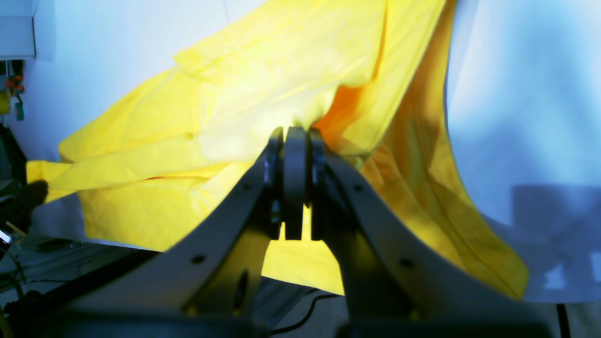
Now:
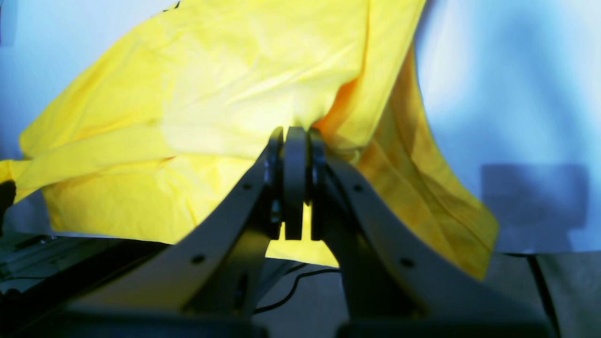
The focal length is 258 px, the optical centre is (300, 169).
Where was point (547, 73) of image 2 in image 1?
[578, 128]
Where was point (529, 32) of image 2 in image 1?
[560, 88]
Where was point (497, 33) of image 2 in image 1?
[528, 87]
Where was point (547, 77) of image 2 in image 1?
[578, 132]
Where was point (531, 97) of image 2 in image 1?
[562, 149]
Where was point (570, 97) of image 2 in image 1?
out of view
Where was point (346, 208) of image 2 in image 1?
on the gripper
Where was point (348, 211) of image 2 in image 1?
on the gripper
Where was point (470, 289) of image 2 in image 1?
on the gripper
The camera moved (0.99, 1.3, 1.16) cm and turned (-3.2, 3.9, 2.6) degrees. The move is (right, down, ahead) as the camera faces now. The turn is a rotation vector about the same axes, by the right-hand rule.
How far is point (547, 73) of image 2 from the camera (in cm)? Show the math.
In image 1: (578, 128)
Lens distortion: small
Corrected for the turn = (578, 128) rotated by (3.2, -3.9, -2.6) degrees = (543, 105)
Parallax in y = 105 − 73 = 32 px
Pixels from centre = 105 − 169 = -64 px
Depth = (focal length × move down − pixels from centre × move ahead) ÷ parallax = (258 × 1.3 − (-64) × 1.16) ÷ 32 = (335.4 − (-74.24)) ÷ 32 = 409.64 ÷ 32 = 12.8 cm
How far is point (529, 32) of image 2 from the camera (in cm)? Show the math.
In image 1: (560, 88)
Lens distortion: small
Corrected for the turn = (560, 88) rotated by (3.2, -3.9, -2.6) degrees = (527, 67)
Parallax in y = 67 − 32 = 35 px
Pixels from centre = 67 − 169 = -102 px
Depth = (focal length × move down − pixels from centre × move ahead) ÷ parallax = (258 × 1.3 − (-102) × 1.16) ÷ 35 = (335.4 − (-118.32)) ÷ 35 = 453.72 ÷ 35 = 13.0 cm
